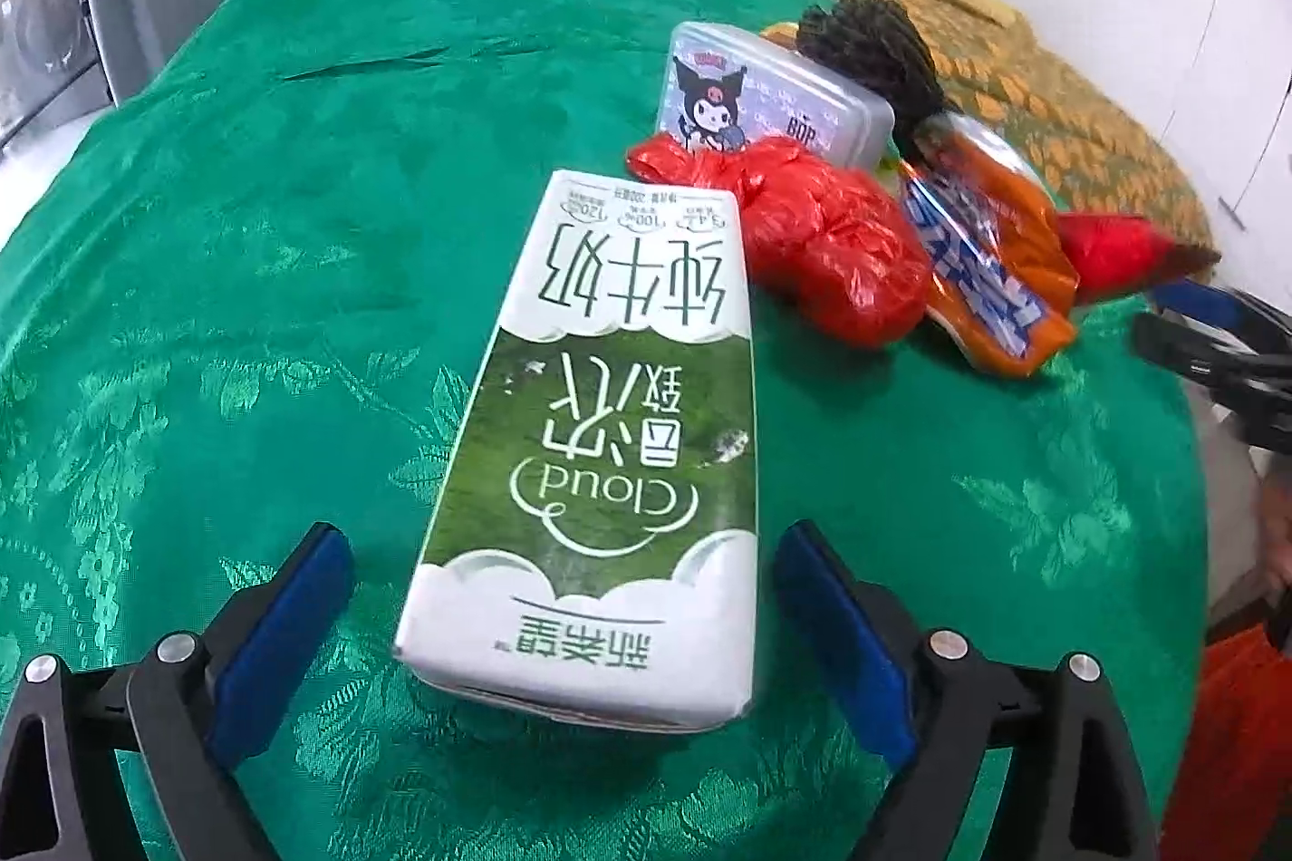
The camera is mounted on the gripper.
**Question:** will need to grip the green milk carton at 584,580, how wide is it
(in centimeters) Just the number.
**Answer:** 4.7

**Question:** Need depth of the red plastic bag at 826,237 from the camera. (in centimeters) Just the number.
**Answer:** 14.1

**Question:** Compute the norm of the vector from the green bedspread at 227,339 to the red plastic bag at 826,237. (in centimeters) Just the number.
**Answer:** 18.0

